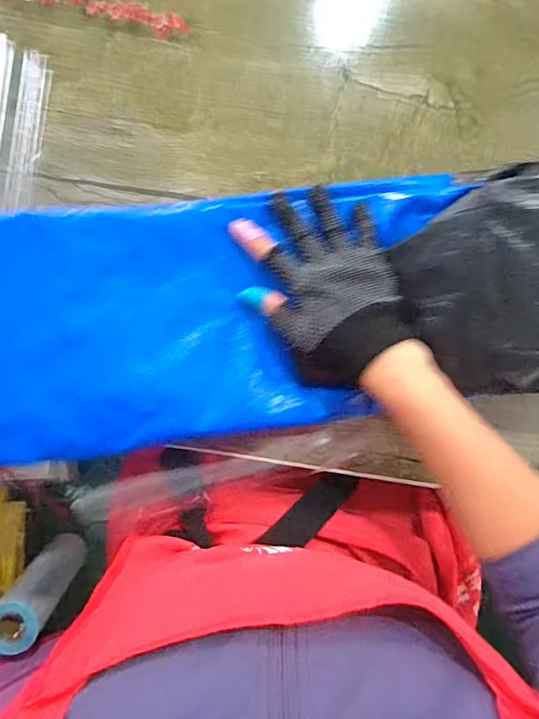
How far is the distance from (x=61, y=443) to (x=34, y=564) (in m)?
0.542

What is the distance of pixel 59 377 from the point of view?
354 millimetres

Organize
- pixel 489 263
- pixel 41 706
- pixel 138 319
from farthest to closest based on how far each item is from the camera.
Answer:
pixel 138 319
pixel 489 263
pixel 41 706

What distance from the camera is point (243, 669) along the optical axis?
0.216m

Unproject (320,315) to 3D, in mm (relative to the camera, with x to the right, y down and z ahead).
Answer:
(40, -36, 351)

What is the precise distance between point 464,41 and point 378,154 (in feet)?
0.440

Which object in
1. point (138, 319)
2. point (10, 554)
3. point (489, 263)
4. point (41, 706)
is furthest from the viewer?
point (10, 554)

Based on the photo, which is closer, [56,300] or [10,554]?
[56,300]

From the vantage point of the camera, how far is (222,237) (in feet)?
1.233

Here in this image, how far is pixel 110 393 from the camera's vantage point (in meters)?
0.364

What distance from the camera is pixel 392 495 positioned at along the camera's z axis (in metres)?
0.478

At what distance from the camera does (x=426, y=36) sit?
384 mm

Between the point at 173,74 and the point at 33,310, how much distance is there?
239 millimetres

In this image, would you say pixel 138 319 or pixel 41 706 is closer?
pixel 41 706

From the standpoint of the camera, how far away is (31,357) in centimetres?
34.8

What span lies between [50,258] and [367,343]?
262mm

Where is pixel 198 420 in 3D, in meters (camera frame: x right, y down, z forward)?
(-0.060, 0.049, 0.383)

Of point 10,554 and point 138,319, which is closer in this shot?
point 138,319

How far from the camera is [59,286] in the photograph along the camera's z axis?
1.139ft

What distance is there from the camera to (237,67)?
14.89 inches

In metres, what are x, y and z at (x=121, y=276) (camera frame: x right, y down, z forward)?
(-0.121, -0.069, 0.360)

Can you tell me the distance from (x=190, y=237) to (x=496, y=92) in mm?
314

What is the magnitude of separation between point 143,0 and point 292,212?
23.4 centimetres
